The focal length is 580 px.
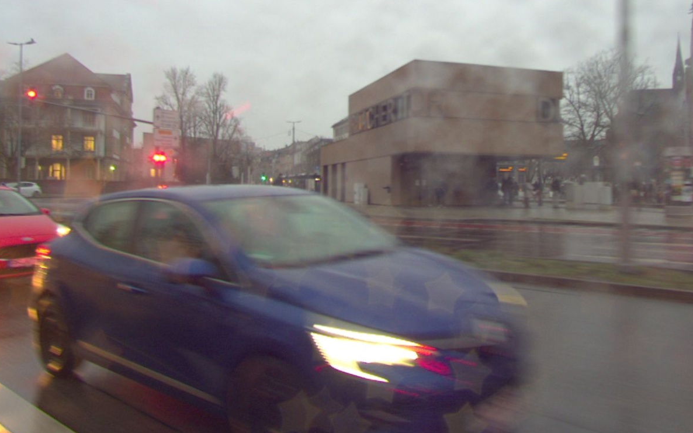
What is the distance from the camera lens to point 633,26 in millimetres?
8090

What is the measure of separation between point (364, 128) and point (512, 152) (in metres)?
10.8

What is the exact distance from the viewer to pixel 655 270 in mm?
8545

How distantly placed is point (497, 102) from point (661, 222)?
11909mm

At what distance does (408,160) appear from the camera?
33.3 m

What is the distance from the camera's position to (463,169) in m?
34.1

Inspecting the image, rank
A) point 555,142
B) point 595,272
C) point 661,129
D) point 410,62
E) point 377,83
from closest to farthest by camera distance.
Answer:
1. point 595,272
2. point 410,62
3. point 555,142
4. point 377,83
5. point 661,129

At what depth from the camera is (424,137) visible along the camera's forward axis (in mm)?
29549

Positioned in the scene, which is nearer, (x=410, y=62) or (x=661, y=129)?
(x=410, y=62)

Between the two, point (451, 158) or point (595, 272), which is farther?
point (451, 158)

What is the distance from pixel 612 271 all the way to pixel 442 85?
22716mm

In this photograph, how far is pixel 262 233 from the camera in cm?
456

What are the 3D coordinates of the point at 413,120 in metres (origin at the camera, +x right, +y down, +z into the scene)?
(3.47, -4.81, 29.42)

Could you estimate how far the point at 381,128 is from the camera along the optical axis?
113 feet

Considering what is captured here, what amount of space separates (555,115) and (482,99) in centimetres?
471

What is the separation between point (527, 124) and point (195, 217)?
29.9 meters

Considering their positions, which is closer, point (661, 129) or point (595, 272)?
point (595, 272)

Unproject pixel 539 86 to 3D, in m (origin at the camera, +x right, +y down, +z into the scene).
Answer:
(10.69, -6.99, 31.22)

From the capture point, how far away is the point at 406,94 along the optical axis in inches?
1198

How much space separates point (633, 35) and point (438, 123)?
21768mm

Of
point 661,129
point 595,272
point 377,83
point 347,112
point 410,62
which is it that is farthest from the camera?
point 661,129

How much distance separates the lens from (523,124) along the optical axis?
102 feet

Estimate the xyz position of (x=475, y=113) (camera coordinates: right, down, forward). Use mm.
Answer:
(6863, -5279, 30199)
